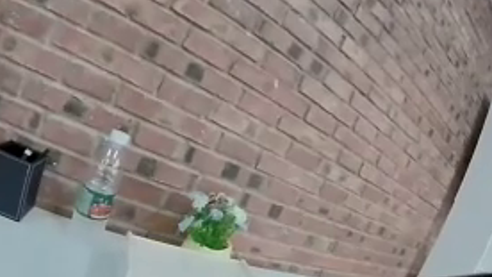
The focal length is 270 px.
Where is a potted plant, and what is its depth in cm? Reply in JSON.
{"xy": [214, 218], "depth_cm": 55.5}
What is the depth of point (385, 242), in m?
1.104
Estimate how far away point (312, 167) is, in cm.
79.9
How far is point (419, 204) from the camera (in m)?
1.170
